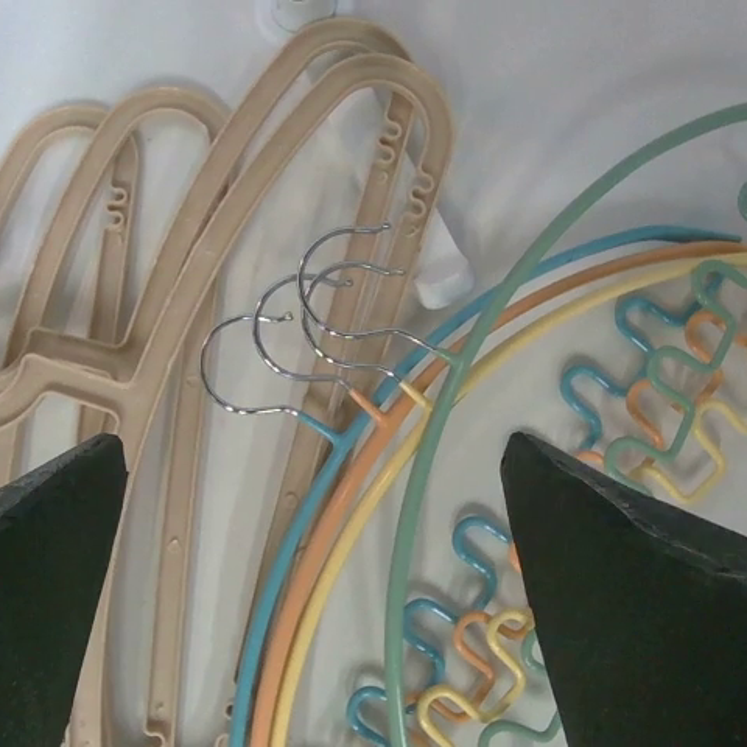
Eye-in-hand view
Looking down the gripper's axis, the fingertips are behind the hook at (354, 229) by 20.1 cm.
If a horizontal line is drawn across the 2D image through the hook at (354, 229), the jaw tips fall below it.
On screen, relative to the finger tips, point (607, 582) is lower.
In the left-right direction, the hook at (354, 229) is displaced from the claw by 2.0 cm right.
